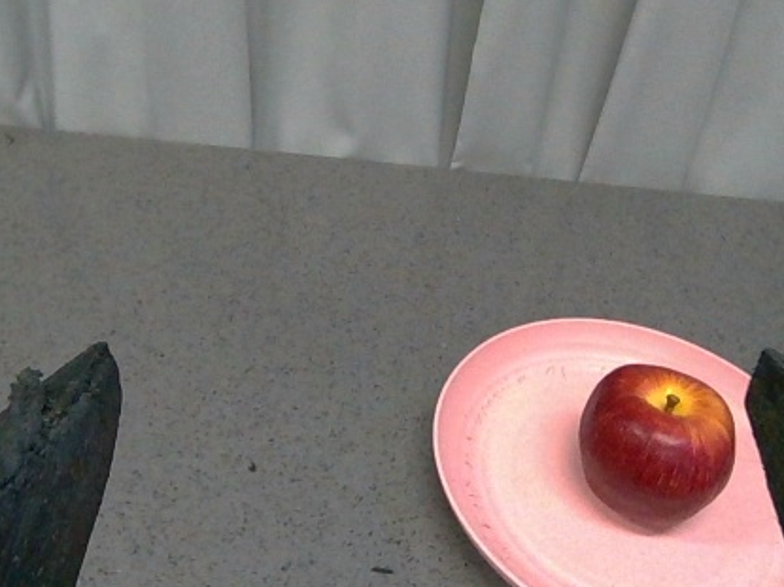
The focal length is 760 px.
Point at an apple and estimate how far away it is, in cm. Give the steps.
Position in the image: (654, 435)
Edge pixels: (621, 513), (689, 376)
Apparent span = sqrt((689 - 621)^2 + (513 - 376)^2) = 153 px
Physical span ≈ 8.1 cm
Depth = focal length * physical span / apparent span = 760 * 8.1 / 153 = 40.2 cm
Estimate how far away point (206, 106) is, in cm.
74.1
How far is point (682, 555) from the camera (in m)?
0.395
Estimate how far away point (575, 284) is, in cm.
60.1
